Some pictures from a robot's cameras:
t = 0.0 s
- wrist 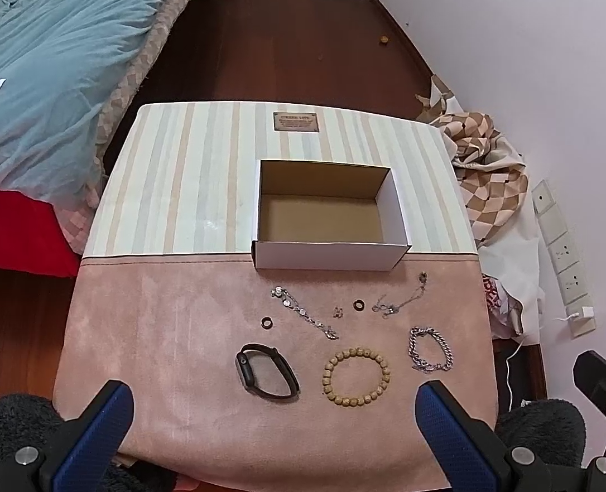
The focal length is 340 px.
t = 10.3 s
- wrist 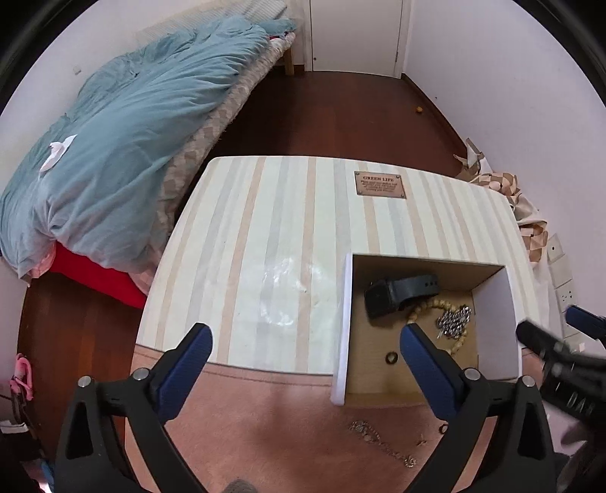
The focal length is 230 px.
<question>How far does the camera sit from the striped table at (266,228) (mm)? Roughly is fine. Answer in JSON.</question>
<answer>{"estimate_mm": 290}</answer>
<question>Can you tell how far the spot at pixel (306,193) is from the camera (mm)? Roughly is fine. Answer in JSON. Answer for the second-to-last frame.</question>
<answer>{"estimate_mm": 480}</answer>
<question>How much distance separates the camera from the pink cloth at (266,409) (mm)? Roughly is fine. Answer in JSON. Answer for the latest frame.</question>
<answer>{"estimate_mm": 191}</answer>
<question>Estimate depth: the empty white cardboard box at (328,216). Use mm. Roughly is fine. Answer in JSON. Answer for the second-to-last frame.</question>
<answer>{"estimate_mm": 472}</answer>
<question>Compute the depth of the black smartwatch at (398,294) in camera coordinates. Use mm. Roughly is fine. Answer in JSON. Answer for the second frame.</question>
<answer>{"estimate_mm": 192}</answer>
